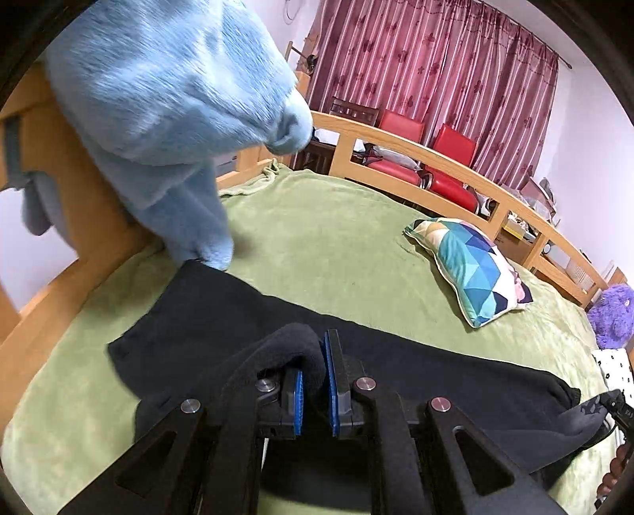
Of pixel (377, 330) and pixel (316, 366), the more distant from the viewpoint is pixel (377, 330).
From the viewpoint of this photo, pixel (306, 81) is 677mm away.
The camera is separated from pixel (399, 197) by 814mm.
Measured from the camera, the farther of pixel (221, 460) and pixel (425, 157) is pixel (425, 157).
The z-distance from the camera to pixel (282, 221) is 562mm.
